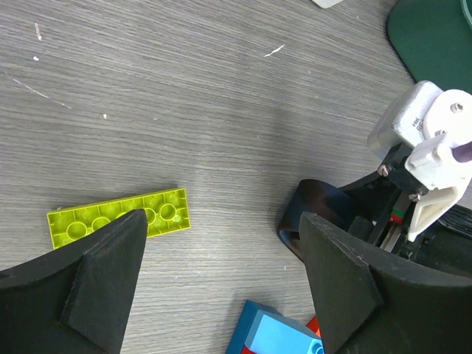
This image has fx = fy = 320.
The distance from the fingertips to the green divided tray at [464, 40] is 297 mm.
